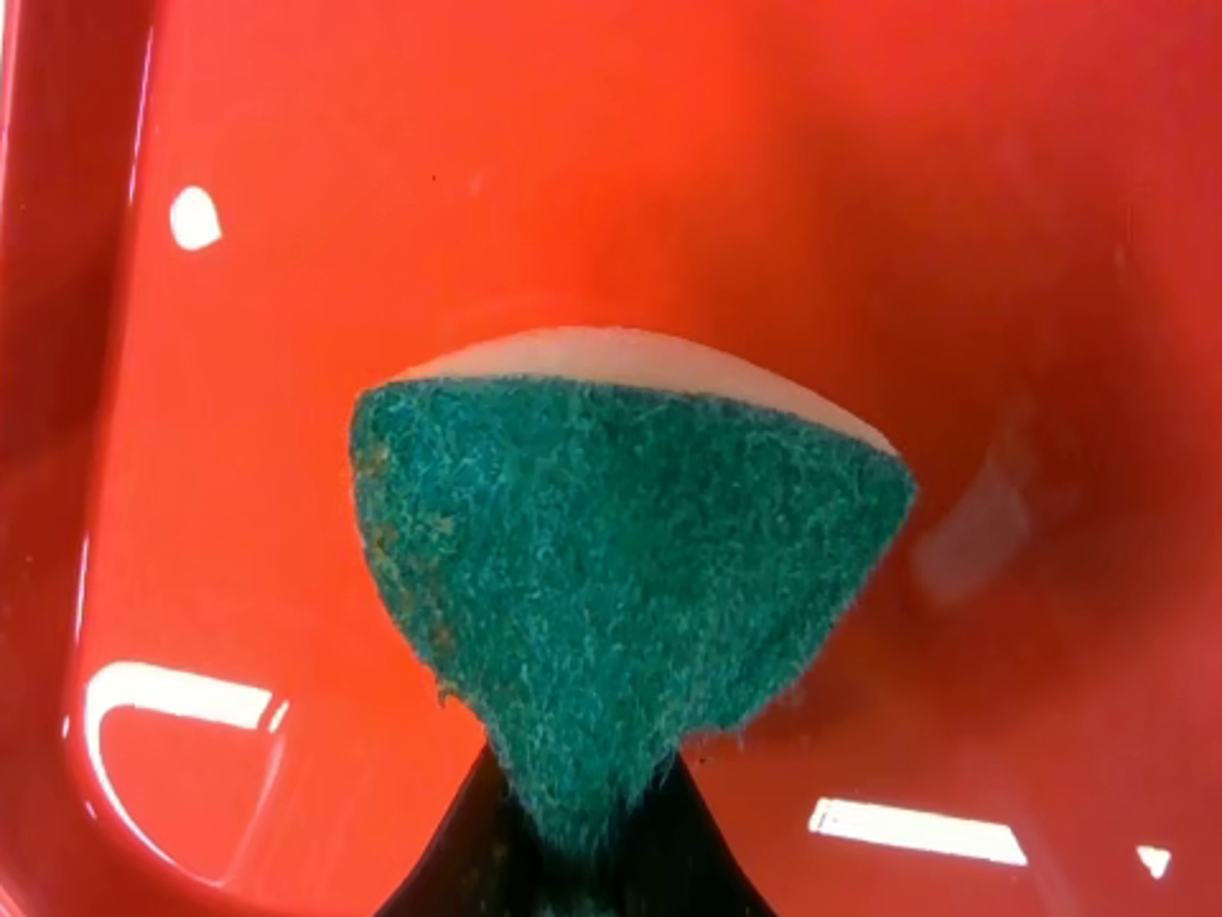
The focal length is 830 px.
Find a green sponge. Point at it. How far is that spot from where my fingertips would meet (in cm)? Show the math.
Where the fingertips would meet: at (577, 753), depth ≈ 9.5 cm
Green sponge: at (622, 561), depth ≈ 7.0 cm
Ahead = object depth - fingertip depth = 7.0 - 9.5 = -2.5 cm
Right of the fingertips ≈ 0.4 cm
Down from the fingertips ≈ -2.5 cm
Distance = √(ahead² + right² + down²) = √((-2.5)² + 0.4² + (-2.5)²) = 3.6 cm
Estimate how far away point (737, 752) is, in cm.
14.1
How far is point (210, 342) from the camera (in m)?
0.12
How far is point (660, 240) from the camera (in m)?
0.12
